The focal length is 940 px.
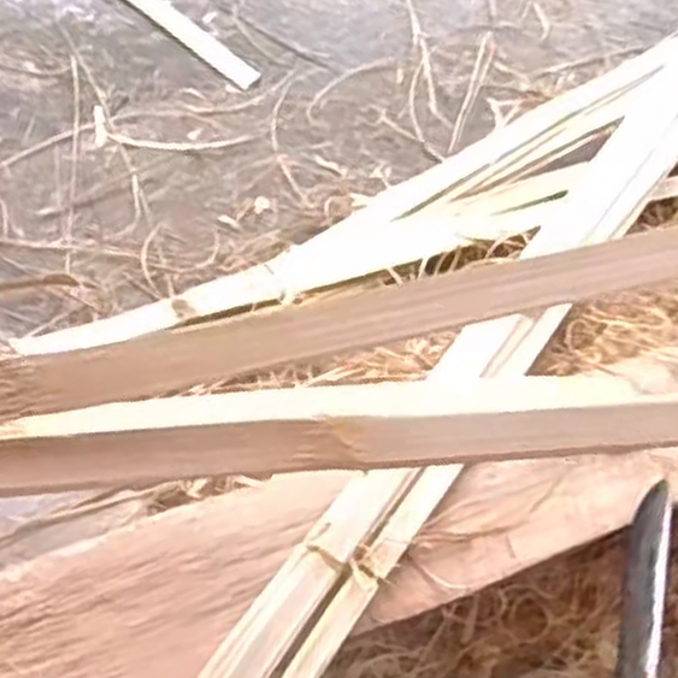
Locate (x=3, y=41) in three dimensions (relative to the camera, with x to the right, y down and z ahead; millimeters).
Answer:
(-370, -324, 1039)

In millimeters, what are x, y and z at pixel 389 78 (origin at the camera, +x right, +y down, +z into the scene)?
(51, -277, 1064)

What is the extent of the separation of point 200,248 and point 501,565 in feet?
1.434

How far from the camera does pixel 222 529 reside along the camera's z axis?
2.066 ft

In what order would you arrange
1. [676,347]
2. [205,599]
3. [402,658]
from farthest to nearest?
[676,347]
[402,658]
[205,599]

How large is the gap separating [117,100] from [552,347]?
1.757 feet

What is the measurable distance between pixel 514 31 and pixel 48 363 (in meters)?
0.891

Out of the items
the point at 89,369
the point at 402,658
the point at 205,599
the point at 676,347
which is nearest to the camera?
the point at 89,369

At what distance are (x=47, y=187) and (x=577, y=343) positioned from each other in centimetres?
53.1

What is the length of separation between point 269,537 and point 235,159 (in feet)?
1.584

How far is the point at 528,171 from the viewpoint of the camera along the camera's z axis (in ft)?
3.187

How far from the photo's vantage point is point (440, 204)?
0.961m

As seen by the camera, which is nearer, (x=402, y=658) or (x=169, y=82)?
(x=402, y=658)

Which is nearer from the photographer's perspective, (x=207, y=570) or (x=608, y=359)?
(x=207, y=570)

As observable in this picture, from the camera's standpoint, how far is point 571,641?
2.408 feet

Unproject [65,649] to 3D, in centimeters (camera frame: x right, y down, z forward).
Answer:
(-17.2, 19.5, 56.1)

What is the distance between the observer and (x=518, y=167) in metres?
0.977

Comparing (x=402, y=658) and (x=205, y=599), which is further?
(x=402, y=658)

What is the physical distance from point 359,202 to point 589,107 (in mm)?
256

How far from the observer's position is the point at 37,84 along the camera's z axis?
1.012 meters

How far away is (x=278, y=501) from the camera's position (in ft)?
2.119

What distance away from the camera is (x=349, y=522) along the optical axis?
0.618m

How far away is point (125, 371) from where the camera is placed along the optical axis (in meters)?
0.373
